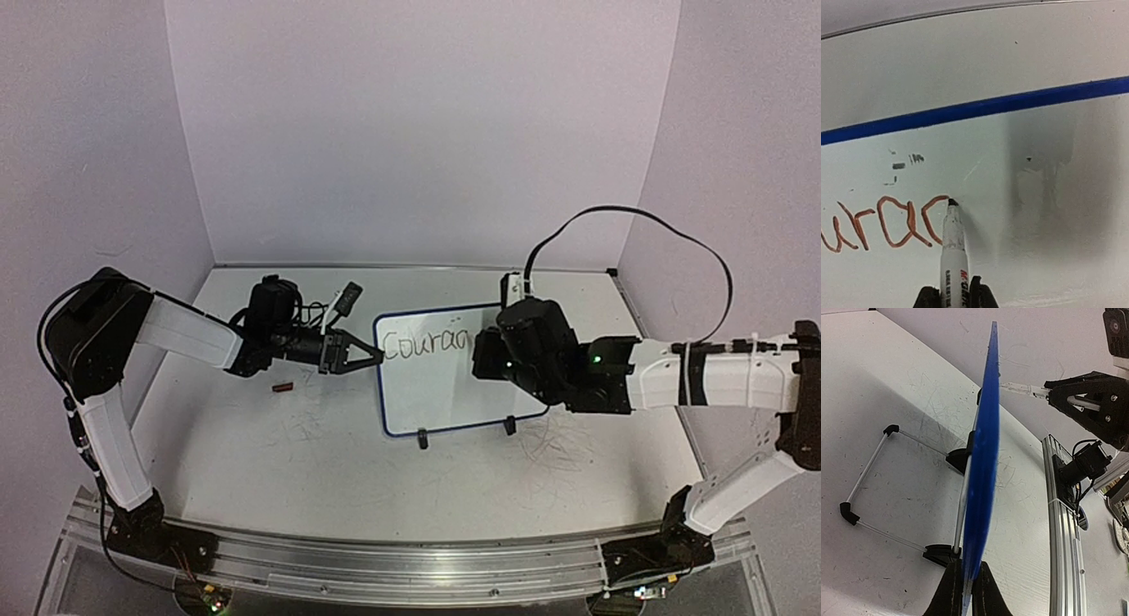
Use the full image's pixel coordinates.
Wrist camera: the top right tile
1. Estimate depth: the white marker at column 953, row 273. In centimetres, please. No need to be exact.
Somewhere near 10 centimetres.
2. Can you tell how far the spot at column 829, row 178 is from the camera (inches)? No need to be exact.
The depth is 6 inches.
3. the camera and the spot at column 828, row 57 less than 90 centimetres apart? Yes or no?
yes
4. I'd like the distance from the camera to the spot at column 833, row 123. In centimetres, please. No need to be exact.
The camera is 45 centimetres from the spot at column 833, row 123.
